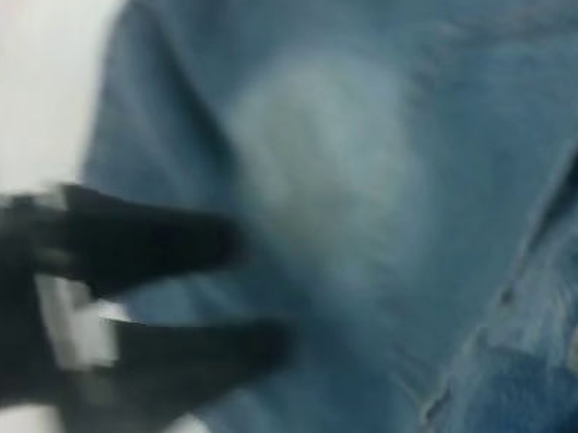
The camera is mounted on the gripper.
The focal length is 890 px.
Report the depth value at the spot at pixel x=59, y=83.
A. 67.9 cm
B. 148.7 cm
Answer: A.
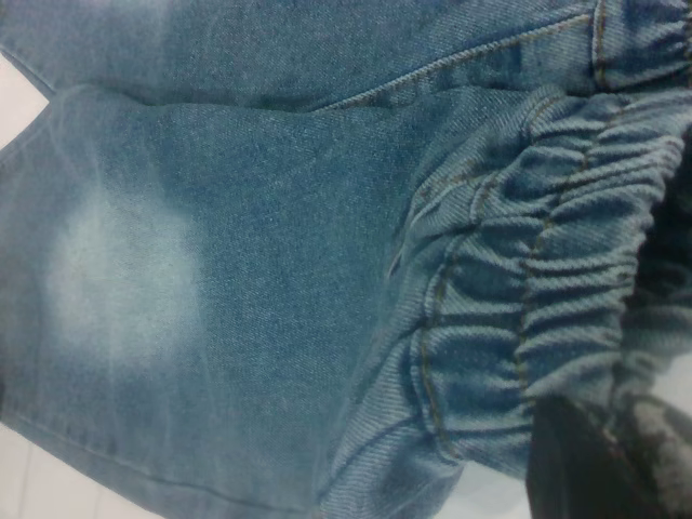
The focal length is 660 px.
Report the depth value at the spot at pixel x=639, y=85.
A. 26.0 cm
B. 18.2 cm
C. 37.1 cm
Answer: B.
